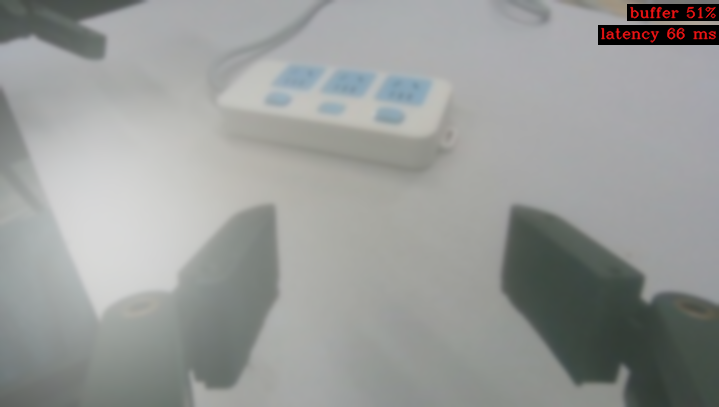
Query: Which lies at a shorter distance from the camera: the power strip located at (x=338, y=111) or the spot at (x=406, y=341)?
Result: spot at (x=406, y=341)
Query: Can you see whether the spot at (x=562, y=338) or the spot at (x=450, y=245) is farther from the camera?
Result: spot at (x=450, y=245)
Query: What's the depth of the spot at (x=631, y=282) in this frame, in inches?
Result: 2.6
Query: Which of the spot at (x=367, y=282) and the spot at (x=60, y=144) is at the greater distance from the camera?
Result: spot at (x=60, y=144)
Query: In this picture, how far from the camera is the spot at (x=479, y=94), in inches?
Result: 11.9
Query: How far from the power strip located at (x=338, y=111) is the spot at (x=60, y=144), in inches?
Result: 9.4
